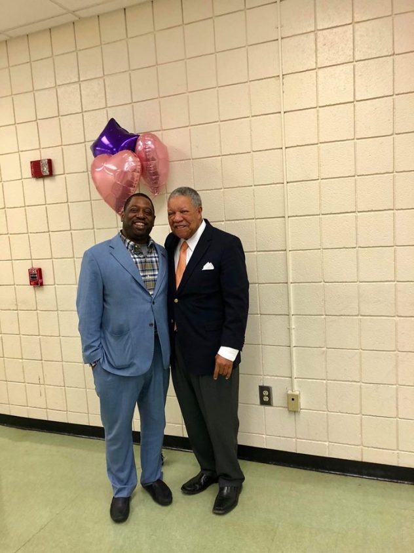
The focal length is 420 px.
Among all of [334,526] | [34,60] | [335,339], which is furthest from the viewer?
[34,60]

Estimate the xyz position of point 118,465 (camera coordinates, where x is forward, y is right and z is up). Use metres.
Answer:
(2.17, -0.46, -0.97)

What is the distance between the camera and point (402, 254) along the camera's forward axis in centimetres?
213

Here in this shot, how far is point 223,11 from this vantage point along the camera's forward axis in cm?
227

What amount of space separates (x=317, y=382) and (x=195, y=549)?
1.03 metres

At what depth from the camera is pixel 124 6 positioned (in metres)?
2.46

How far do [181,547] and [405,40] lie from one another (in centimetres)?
256

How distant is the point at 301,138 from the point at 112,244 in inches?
44.6

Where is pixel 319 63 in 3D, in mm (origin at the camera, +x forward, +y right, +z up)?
(2145, 574, 1084)

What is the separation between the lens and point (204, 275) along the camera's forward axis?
6.61ft

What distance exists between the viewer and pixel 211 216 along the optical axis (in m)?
2.45

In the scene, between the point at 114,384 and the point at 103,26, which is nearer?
the point at 114,384

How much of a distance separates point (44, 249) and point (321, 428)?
212cm

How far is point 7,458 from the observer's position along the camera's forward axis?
9.07ft

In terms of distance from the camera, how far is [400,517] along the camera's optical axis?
198 centimetres

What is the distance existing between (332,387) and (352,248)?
0.77 metres

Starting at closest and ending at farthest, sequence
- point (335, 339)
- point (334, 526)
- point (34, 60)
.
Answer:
1. point (334, 526)
2. point (335, 339)
3. point (34, 60)

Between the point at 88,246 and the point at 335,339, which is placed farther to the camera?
the point at 88,246

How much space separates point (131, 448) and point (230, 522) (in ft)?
2.00

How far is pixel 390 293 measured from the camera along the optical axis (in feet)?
7.11

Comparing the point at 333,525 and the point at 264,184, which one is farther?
the point at 264,184

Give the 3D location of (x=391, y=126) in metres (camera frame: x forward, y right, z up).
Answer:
(2.07, 0.91, 0.74)

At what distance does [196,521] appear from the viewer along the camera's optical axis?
6.65 ft
